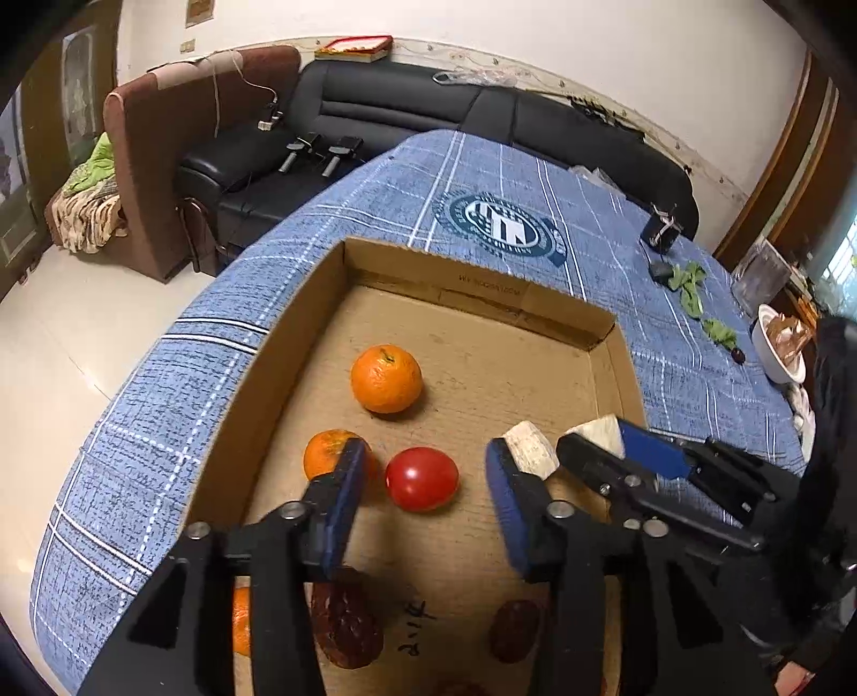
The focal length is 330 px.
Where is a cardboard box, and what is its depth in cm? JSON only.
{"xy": [504, 349], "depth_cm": 21.8}
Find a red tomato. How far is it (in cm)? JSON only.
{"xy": [421, 474], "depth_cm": 12.9}
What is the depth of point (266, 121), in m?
1.022
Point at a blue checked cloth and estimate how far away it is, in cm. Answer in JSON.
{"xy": [563, 233], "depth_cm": 35.7}
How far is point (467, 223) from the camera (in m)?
0.313
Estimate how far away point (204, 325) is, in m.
0.173
